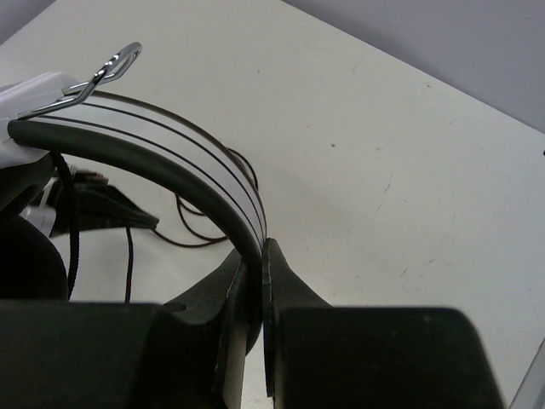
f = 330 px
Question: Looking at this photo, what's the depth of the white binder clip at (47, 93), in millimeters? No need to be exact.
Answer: About 98 millimetres.

